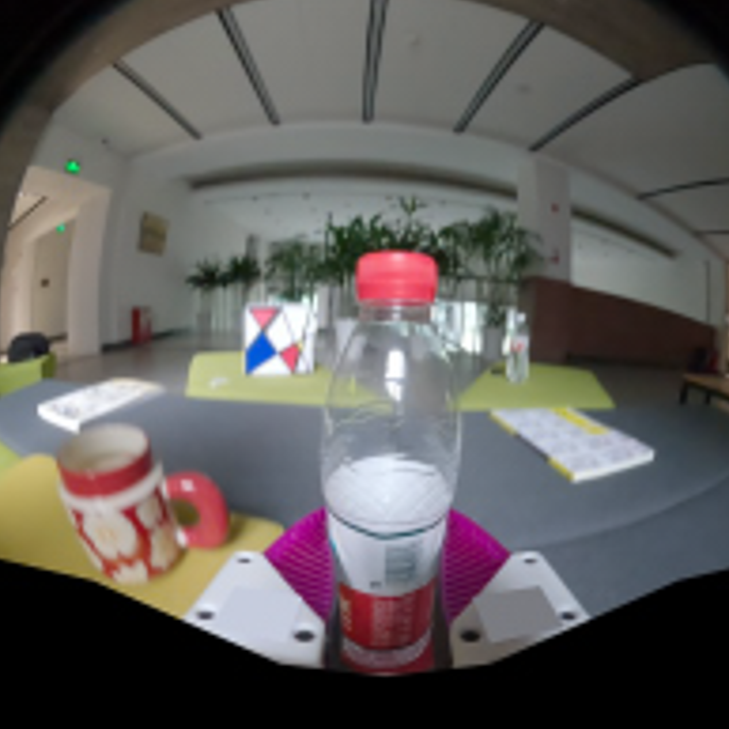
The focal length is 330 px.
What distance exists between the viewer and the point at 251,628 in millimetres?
78

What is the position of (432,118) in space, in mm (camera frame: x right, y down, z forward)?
(780, -3081, 3195)

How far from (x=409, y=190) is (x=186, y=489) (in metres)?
6.558

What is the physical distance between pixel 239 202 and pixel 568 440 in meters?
7.746

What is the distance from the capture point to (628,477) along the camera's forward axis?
0.378 metres

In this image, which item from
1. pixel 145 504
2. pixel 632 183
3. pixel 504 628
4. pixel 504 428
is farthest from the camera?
pixel 632 183

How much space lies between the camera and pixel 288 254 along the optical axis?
232.57 inches

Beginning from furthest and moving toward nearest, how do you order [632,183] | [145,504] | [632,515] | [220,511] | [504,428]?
[632,183] > [504,428] > [632,515] > [220,511] > [145,504]

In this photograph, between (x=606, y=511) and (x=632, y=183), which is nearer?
(x=606, y=511)

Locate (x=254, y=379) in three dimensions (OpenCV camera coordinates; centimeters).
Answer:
(-31.8, 4.1, 92.3)

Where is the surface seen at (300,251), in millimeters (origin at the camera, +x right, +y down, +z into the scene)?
(-1232, -2145, 5936)

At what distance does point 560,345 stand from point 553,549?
4.621 metres

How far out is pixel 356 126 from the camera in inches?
138.45

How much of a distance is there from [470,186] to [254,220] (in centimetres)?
560.8

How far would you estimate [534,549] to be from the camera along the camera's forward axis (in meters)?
0.266

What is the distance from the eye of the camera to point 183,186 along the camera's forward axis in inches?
201.10

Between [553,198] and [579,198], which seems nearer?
[553,198]

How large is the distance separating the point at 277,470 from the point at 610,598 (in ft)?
1.433

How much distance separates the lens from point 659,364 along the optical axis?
14.405ft

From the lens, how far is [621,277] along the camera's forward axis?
7.269 m

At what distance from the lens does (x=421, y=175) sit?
17.246ft

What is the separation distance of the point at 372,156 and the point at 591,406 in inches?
198.70

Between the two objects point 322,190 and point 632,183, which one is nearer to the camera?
point 632,183
